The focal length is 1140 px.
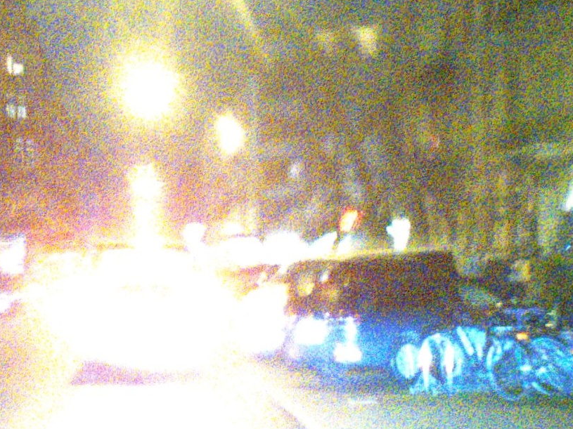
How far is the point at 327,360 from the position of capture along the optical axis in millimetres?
15008

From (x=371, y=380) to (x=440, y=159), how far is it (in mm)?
30859

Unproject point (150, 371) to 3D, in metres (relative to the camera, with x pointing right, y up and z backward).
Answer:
(-1.89, -2.08, -15.65)

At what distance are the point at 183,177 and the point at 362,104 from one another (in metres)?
14.9

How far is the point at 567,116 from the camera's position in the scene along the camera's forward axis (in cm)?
3247

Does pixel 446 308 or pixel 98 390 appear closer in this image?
pixel 446 308

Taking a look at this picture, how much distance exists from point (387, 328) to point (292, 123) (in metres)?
65.8

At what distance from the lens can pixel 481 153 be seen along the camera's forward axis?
4125 cm

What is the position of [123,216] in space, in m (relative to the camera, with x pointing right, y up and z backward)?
(-7.28, -0.07, -50.48)

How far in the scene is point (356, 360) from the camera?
14710 millimetres

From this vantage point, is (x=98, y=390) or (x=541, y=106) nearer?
(x=98, y=390)

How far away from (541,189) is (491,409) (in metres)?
23.8

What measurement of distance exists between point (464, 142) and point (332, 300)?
2911cm

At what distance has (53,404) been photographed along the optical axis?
12.9 m

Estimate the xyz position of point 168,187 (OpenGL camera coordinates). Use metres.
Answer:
(-5.29, 1.14, -50.73)

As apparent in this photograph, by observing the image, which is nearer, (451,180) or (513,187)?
(513,187)

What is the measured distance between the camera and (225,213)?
50942mm

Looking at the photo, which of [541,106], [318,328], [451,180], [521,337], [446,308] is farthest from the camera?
[451,180]

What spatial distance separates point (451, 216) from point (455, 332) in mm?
31664

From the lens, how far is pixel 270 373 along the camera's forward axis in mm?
17355

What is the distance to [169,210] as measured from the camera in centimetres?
5074

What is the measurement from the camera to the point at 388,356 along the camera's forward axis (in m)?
14.5

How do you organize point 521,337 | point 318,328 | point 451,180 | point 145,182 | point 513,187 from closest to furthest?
point 521,337, point 318,328, point 513,187, point 451,180, point 145,182
